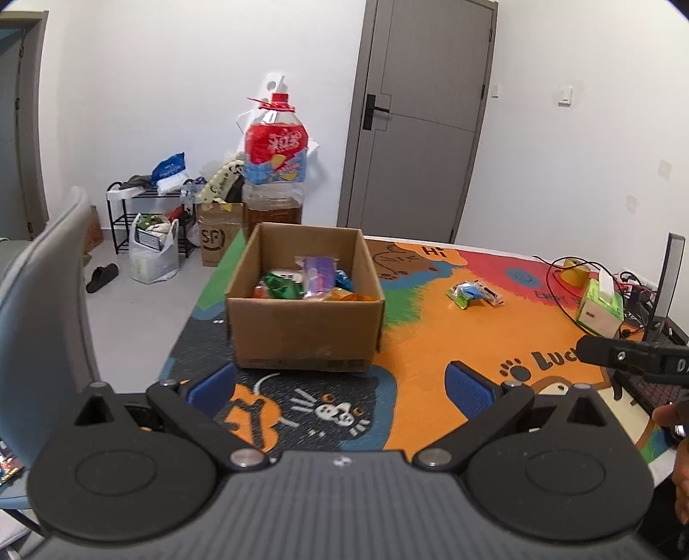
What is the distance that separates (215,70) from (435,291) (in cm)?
193.5

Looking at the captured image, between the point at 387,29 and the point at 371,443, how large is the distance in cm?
213.6

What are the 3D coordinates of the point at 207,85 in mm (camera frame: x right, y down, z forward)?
(-842, -1266, 1594)

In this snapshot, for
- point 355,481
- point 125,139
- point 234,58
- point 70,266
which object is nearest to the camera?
point 355,481

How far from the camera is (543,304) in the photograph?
22.03 inches

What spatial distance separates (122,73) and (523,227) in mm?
2687

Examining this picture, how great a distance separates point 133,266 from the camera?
5.432 feet

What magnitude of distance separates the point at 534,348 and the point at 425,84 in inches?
74.32

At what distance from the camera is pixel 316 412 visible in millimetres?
313

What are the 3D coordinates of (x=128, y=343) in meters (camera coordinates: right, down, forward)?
(-1.022, 0.269, 1.271)

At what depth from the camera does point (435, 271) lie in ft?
2.034

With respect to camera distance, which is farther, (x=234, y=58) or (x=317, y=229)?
(x=234, y=58)

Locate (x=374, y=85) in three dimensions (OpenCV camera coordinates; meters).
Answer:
(0.201, -1.247, 1.696)

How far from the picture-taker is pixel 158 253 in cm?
164.3

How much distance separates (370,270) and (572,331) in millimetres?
430

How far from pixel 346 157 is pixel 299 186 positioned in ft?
4.991

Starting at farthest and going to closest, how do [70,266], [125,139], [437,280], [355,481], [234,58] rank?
[125,139], [234,58], [437,280], [70,266], [355,481]

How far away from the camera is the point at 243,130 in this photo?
1.704 metres

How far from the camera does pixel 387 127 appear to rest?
184.5 centimetres

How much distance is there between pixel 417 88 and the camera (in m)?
1.710

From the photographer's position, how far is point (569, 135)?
103.8 centimetres

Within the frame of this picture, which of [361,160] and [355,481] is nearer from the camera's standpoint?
[355,481]

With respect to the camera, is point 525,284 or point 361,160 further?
point 361,160
